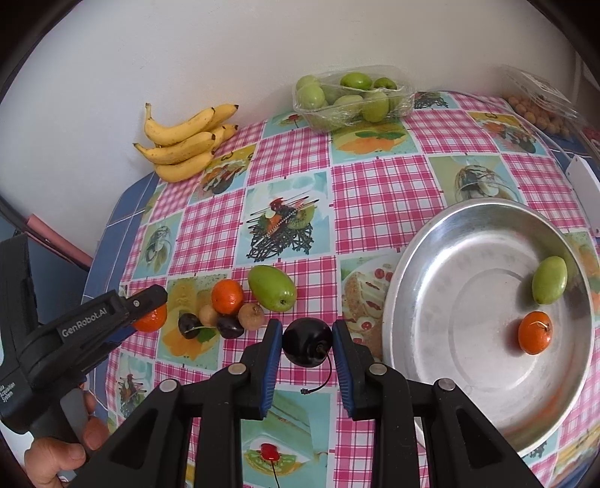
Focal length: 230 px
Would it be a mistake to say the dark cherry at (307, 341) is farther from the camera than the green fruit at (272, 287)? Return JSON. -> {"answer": "yes"}
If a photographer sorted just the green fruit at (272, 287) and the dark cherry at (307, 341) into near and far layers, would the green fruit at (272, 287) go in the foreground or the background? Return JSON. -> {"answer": "the background"}
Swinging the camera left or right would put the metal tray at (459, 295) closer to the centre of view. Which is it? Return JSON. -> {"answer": "right"}
